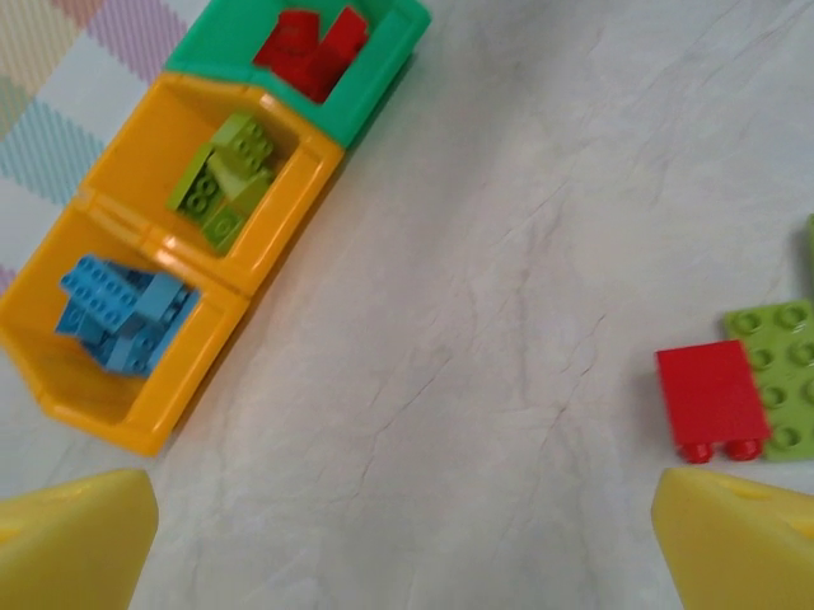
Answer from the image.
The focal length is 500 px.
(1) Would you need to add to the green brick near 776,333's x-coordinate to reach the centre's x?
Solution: No
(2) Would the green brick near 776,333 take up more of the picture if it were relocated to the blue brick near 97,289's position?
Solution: No
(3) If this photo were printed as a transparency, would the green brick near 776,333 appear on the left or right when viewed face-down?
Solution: Left
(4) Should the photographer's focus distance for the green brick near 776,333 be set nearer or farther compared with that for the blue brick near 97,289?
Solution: Nearer
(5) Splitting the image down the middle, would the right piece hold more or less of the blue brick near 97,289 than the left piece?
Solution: Less
